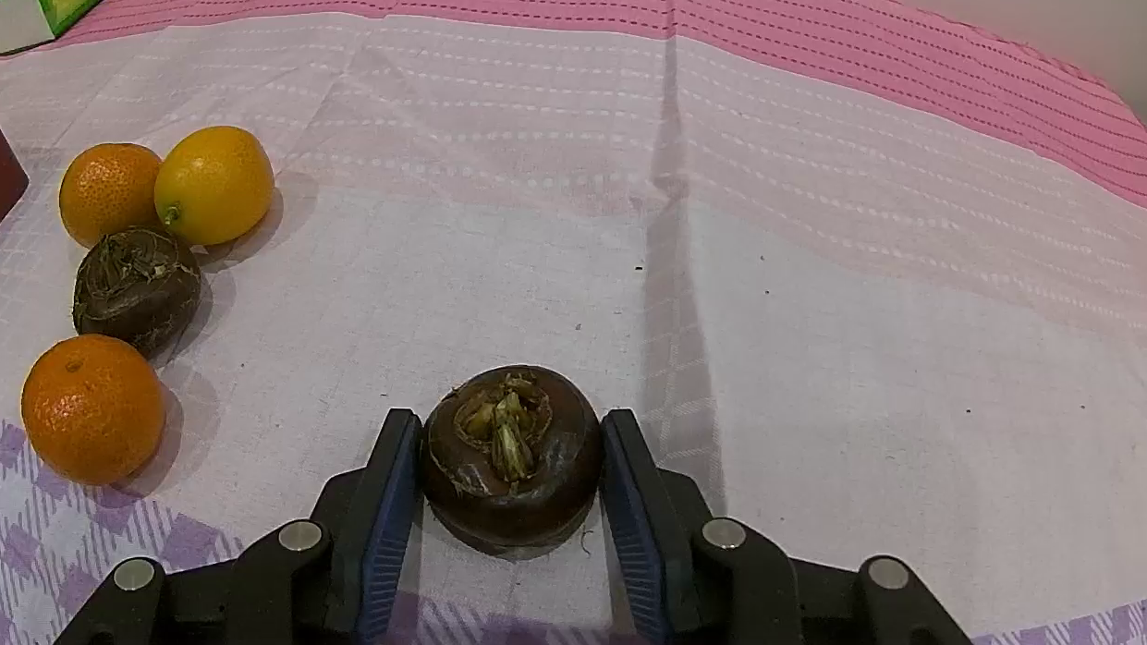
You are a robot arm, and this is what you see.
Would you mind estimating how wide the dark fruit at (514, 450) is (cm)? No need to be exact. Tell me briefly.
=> I'd put it at 4 centimeters.
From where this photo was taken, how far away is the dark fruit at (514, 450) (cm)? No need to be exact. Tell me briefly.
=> Roughly 10 centimeters from the viewpoint.
